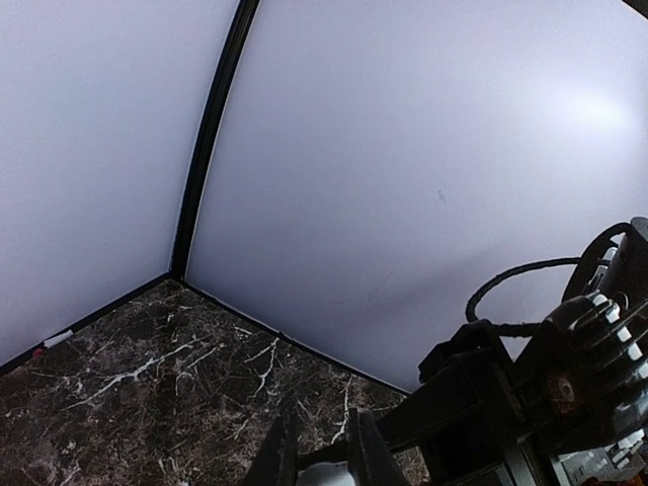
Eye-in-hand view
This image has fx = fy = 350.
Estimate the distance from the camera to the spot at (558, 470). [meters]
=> 0.094
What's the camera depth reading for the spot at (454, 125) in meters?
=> 0.575
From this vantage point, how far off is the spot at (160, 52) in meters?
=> 0.498
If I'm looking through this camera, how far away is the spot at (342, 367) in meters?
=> 0.752
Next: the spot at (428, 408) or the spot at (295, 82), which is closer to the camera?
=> spot at (428, 408)
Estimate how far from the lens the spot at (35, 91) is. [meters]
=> 0.318
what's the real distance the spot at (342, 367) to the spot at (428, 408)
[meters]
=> 0.668
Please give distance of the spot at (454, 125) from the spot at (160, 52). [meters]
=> 0.539
